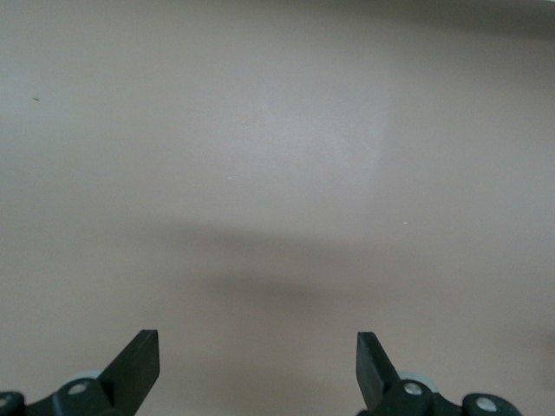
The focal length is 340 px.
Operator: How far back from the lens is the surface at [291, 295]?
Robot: 52.6cm
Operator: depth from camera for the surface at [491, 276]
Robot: 52.1cm
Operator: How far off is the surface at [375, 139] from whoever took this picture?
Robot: 50.0cm
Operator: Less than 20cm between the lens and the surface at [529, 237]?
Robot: No
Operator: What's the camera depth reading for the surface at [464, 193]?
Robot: 50.8cm
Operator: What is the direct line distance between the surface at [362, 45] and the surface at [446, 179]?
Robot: 23.5cm
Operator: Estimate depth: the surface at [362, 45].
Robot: 48.5cm
